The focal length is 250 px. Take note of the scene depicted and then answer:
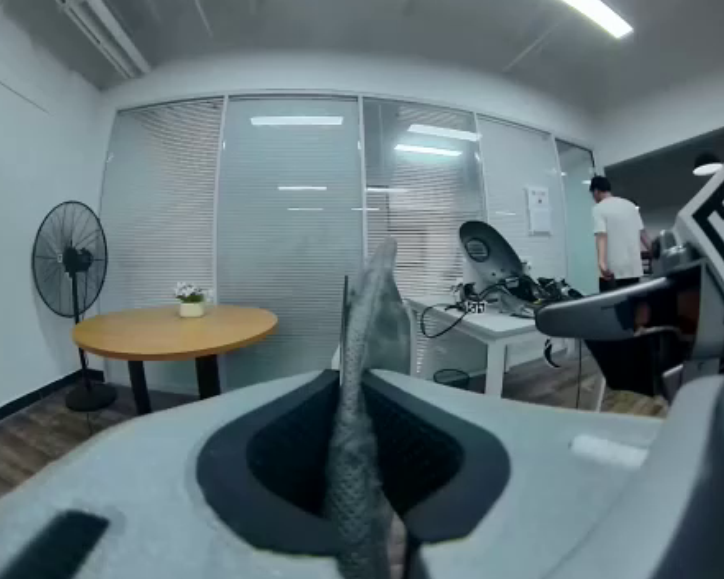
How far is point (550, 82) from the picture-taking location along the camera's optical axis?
2120 mm

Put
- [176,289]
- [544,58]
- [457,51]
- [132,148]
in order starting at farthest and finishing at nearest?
[544,58] → [457,51] → [132,148] → [176,289]

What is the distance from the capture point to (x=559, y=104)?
217.1 cm

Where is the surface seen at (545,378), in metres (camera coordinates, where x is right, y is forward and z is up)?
(1.588, 1.893, -0.813)

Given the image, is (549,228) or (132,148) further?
(549,228)

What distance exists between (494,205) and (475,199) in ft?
0.72

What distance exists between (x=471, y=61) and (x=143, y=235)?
3514 mm

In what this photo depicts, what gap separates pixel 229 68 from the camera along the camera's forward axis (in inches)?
54.87

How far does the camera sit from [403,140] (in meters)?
1.79

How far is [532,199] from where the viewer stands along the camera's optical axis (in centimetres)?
211.8

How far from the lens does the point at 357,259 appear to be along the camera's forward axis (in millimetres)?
1800

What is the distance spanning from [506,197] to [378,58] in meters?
1.76

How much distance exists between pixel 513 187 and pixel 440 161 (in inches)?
32.01

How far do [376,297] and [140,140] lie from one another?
2.44 m

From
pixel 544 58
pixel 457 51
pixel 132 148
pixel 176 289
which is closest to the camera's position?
pixel 176 289

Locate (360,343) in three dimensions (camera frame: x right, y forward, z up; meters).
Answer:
(-0.001, 0.115, -0.025)

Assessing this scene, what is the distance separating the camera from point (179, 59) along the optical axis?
4.154 feet

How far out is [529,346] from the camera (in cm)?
221.2

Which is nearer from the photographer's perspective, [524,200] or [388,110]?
[388,110]

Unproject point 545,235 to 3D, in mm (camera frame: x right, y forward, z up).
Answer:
(1885, 2189, 492)

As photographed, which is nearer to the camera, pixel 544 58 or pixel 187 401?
pixel 187 401

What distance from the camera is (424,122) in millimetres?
1811

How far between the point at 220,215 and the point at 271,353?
1069 millimetres
